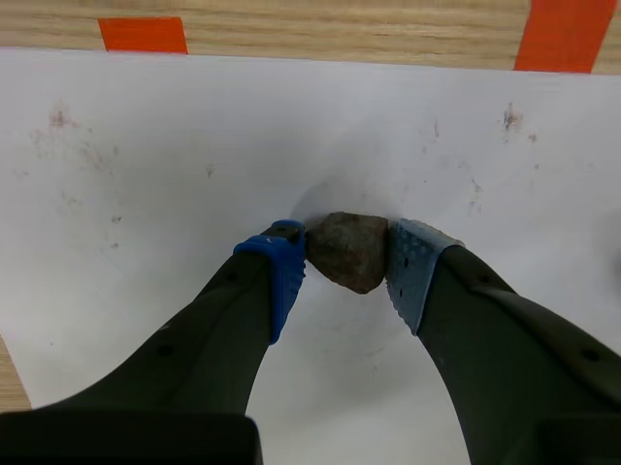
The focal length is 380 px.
**Question:** What distance is point (243,77) from the camera at? In mm, please.
**Answer:** I'd estimate 97 millimeters.

**Question:** Find the depth of the brownish stone at (348,250). In mm, please.
**Answer:** That's 125 millimeters.

**Question:** Give the depth of point (290,351) relative to the camera. In mm, please.
**Answer:** It's about 142 millimeters away.

**Question:** Okay, point (103,280) versus the white paper at (195,145): which one's closer to the camera?
**Answer:** The white paper at (195,145).

**Question:** For this image, determine the depth of point (311,238). In mm, please.
**Answer:** 123 millimeters, roughly.

**Question:** Point (361,99) or point (187,350): which one is farther away from the camera?
**Answer:** Point (361,99), by depth.

**Question:** 200 millimeters — is point (453,332) closer than that to the camera?
**Answer:** yes

**Question:** Calculate the distance from point (243,77) to the brownish stone at (348,250). In mm, please.
**Answer:** About 61 millimeters, straight-line.

